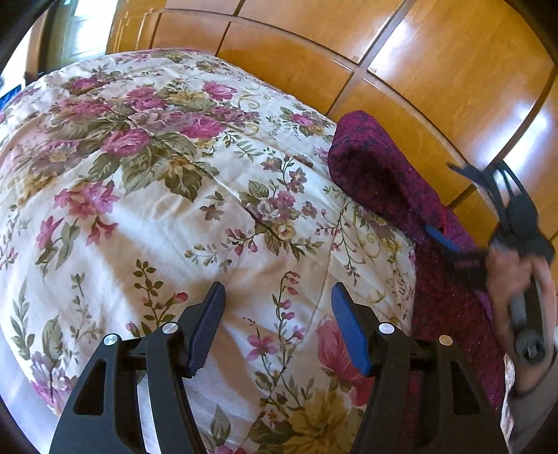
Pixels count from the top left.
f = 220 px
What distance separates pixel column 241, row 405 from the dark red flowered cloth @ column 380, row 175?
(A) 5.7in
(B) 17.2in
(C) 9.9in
C

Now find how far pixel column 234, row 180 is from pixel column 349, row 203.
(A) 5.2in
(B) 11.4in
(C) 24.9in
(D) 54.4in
A

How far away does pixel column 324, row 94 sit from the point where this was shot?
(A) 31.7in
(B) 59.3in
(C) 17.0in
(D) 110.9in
C

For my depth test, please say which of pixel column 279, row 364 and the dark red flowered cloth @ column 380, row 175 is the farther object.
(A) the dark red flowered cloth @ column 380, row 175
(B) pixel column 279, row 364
A

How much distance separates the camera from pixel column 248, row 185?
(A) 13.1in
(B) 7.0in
B

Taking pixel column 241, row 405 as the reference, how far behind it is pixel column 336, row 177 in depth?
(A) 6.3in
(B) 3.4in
A

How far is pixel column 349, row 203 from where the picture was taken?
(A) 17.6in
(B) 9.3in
B

